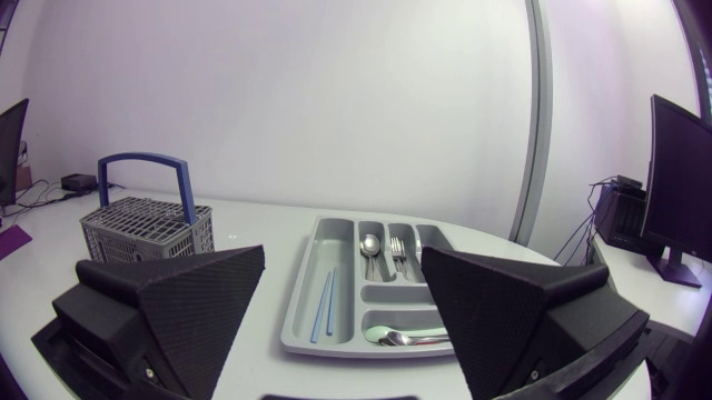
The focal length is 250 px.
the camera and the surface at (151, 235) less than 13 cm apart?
nope
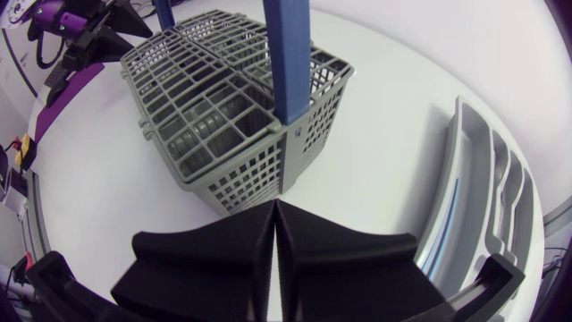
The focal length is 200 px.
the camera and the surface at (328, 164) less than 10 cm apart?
nope
